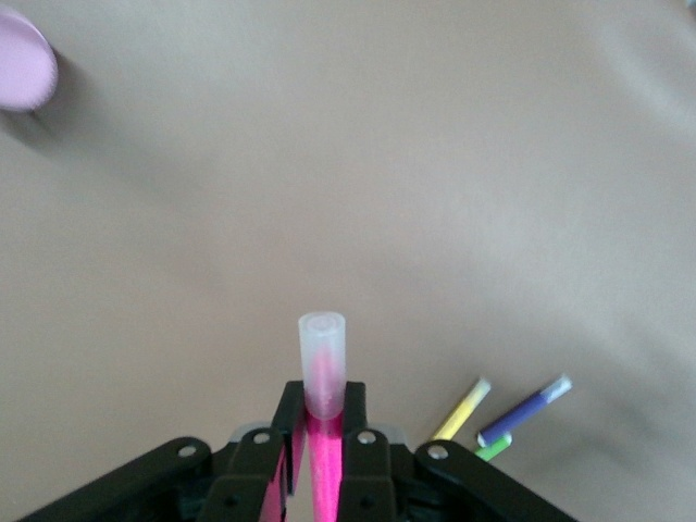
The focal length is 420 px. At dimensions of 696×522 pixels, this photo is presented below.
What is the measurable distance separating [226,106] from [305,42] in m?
0.094

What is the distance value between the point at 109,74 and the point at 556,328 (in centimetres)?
53.7

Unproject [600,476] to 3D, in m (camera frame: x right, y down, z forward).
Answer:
(0.334, 0.283, 0.558)

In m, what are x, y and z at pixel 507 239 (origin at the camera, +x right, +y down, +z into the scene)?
(0.169, -0.028, 0.454)

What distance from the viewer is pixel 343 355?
141mm

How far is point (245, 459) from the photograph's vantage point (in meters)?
0.108

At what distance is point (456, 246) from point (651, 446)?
0.395 metres

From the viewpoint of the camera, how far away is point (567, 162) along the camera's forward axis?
0.434 m

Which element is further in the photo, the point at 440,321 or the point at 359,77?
the point at 440,321

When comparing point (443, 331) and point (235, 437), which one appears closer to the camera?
point (235, 437)

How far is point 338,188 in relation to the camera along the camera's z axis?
42.7 cm

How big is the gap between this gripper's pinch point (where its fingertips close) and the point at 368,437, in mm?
50

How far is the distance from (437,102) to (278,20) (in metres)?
0.165

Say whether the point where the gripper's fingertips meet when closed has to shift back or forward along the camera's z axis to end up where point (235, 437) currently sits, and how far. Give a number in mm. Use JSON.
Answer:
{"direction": "back", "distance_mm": 40}

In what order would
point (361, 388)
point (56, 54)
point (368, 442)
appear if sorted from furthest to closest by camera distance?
point (56, 54) → point (361, 388) → point (368, 442)

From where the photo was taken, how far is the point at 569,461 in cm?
54.8

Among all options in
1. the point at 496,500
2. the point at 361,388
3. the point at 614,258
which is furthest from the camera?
the point at 614,258

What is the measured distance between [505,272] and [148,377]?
418mm

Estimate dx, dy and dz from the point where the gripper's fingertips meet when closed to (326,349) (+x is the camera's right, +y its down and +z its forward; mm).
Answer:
(3, -35, -30)

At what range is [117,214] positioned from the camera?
1.384 feet

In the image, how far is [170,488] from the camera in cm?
10.1

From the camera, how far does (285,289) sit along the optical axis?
1.495ft

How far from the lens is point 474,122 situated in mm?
415

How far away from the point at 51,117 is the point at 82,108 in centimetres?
3.1

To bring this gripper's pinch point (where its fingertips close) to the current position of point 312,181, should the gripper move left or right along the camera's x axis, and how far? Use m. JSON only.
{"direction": "left", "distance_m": 0.028}

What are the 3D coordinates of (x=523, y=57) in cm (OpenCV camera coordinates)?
(16.5, -20.0, 40.0)
